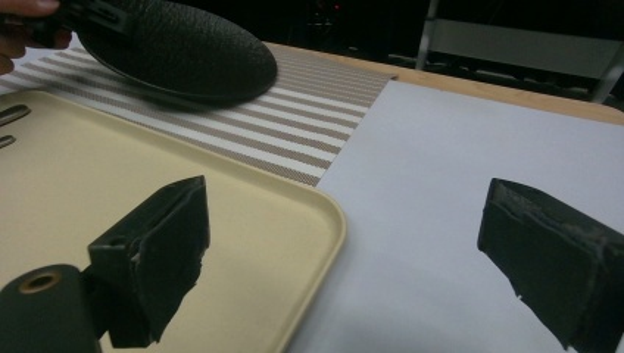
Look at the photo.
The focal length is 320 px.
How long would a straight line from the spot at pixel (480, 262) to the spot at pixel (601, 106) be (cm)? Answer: 34.0 cm
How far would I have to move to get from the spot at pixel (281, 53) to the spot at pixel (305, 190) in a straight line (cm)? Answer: 30.6 cm
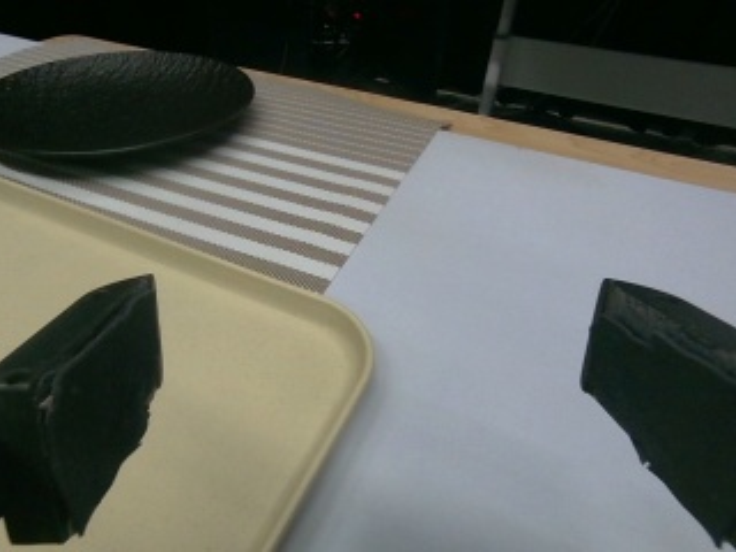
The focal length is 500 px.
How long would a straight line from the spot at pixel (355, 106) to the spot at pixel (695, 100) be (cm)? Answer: 144.9 cm
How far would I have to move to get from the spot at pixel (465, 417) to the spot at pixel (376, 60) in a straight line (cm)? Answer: 185.8 cm
